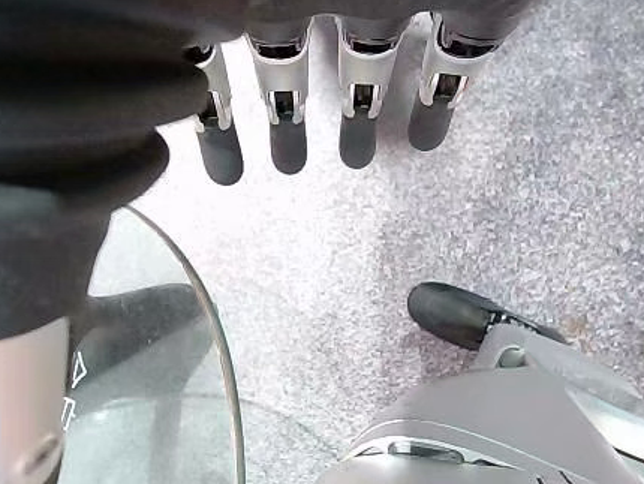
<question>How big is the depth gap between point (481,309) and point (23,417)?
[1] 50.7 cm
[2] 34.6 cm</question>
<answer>[1] 50.7 cm</answer>
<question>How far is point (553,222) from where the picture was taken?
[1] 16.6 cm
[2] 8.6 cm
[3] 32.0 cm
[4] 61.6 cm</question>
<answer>[4] 61.6 cm</answer>
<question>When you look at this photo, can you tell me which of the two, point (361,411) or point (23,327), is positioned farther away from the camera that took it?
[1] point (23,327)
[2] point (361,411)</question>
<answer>[2] point (361,411)</answer>
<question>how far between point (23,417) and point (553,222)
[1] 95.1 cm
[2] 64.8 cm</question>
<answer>[2] 64.8 cm</answer>
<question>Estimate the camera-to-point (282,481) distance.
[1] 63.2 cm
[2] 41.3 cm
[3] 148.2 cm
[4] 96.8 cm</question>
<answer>[1] 63.2 cm</answer>
